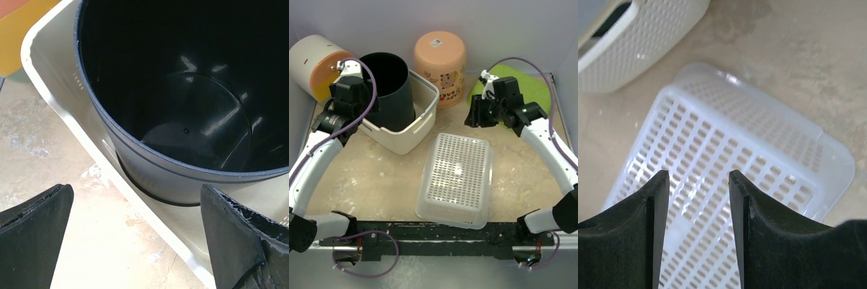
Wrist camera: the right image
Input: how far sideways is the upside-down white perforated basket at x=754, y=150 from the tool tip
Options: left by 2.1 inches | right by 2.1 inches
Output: right by 2.1 inches
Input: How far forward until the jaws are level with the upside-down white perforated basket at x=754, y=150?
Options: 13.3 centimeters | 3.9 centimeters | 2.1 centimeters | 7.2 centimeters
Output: 7.2 centimeters
